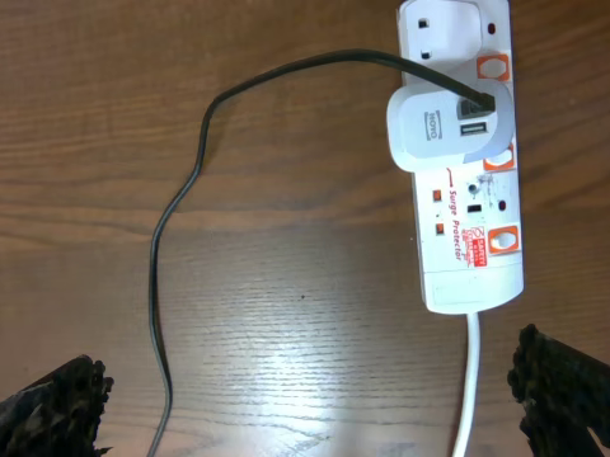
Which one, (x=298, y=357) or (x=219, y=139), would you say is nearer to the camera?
(x=219, y=139)

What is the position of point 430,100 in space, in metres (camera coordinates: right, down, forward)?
(0.069, -0.070, 0.228)

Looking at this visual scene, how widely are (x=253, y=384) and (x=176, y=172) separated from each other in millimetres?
184

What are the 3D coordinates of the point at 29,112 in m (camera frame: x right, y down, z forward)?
(-0.226, -0.095, 0.327)

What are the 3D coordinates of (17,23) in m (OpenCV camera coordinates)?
(-0.229, -0.163, 0.315)

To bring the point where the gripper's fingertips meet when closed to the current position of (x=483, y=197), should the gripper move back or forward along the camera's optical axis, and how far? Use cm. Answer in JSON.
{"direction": "forward", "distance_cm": 17.1}

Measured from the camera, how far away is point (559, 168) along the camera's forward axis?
28.0 cm

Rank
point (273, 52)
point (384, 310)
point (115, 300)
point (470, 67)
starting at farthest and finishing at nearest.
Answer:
point (115, 300) → point (384, 310) → point (273, 52) → point (470, 67)

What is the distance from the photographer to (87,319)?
35.3cm

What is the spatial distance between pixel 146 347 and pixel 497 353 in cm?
28.1

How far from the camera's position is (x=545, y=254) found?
0.291 meters

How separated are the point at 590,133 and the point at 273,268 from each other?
235 millimetres

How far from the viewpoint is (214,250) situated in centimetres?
32.5

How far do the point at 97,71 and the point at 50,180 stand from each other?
0.099 metres

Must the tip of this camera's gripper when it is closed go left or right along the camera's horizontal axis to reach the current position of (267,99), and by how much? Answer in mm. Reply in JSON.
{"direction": "left", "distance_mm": 24}

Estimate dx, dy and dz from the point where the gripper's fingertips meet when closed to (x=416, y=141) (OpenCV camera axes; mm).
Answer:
(66, -83, 139)

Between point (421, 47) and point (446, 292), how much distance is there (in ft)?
0.517

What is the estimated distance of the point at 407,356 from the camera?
31.7cm

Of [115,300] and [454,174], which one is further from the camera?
[115,300]

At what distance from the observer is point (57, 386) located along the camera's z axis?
78mm

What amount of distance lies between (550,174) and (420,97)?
12.0 centimetres

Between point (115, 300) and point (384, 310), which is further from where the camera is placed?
point (115, 300)

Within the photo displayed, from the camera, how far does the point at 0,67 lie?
324 mm

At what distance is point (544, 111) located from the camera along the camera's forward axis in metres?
0.275

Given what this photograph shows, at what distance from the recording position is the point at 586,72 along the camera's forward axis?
0.268 metres

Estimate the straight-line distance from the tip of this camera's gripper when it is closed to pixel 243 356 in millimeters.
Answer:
257

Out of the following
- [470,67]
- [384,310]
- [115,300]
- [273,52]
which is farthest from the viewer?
[115,300]
